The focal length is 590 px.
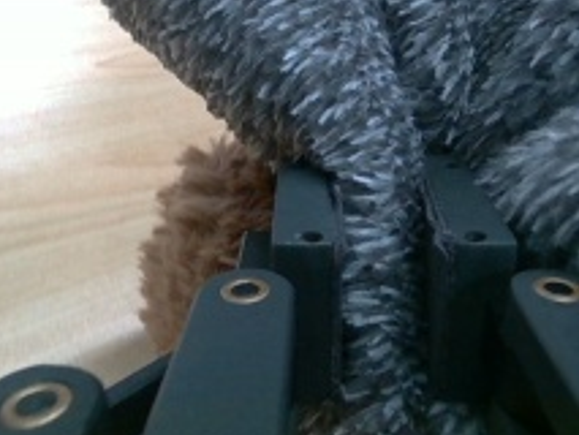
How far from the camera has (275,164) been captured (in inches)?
4.32

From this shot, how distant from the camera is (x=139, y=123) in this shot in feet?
0.802

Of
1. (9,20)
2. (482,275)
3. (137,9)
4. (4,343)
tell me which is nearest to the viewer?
(482,275)

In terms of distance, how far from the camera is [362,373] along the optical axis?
91mm

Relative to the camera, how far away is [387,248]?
0.095 m

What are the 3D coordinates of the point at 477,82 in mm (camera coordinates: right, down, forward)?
(36, -25, 109)

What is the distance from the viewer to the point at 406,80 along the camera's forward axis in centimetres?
11.0

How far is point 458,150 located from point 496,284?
0.122 ft

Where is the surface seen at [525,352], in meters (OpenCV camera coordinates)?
(0.028, 0.016, 0.069)

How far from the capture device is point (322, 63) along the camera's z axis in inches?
3.78

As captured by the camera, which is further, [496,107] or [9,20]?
[9,20]

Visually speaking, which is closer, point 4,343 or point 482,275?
point 482,275

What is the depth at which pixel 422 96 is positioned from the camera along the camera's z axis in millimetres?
109

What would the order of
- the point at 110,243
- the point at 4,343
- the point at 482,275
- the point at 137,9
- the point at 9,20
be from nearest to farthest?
the point at 482,275 < the point at 137,9 < the point at 4,343 < the point at 110,243 < the point at 9,20

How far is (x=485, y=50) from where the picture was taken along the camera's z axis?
108 millimetres

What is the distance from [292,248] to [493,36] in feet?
0.194

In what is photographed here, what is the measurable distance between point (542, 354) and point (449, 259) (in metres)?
0.021

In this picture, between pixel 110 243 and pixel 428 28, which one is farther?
pixel 110 243

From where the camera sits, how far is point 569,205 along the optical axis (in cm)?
8.1

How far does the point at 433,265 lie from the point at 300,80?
3.7cm

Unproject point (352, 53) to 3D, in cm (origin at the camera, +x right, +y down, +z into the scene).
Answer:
(1.1, -2.7, 9.7)

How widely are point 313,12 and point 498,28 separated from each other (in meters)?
0.036

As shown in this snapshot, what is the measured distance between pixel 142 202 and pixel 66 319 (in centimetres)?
5.3
